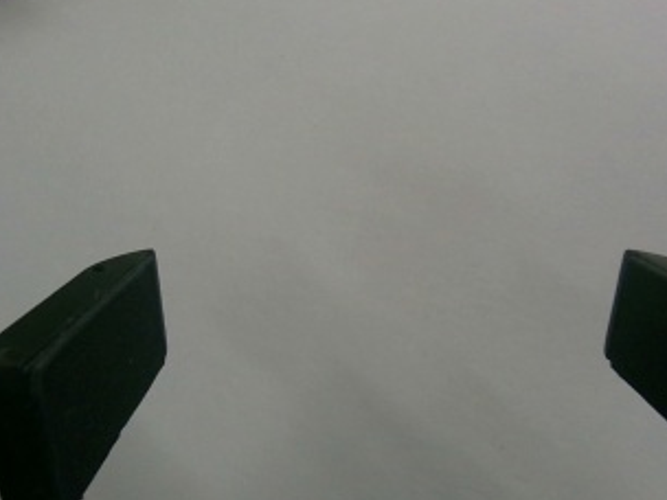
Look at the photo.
Is the white desk located at column 391, row 139 less than 11 cm out from the lens?
(A) No (B) Yes
Answer: (A) No
Determine whether the point at column 402, row 266 or the point at column 549, row 130 is closer to the camera.
(A) the point at column 549, row 130 (B) the point at column 402, row 266
Answer: (B) the point at column 402, row 266
Estimate how far the point at column 402, row 266 lies from the white desk located at column 391, row 139 in the physical scene.
(A) 5.1 cm (B) 7.4 cm
Answer: (B) 7.4 cm
